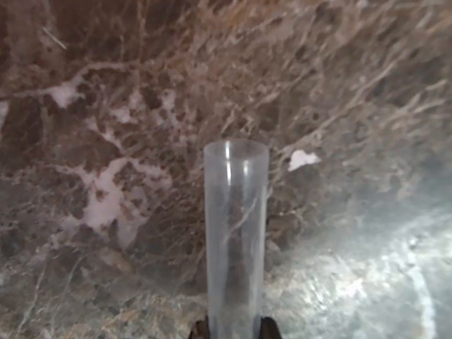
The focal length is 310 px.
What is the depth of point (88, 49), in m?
0.093
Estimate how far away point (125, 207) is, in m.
0.103
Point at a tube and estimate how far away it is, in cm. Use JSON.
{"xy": [236, 160], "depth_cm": 9.3}
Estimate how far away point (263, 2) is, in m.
0.086
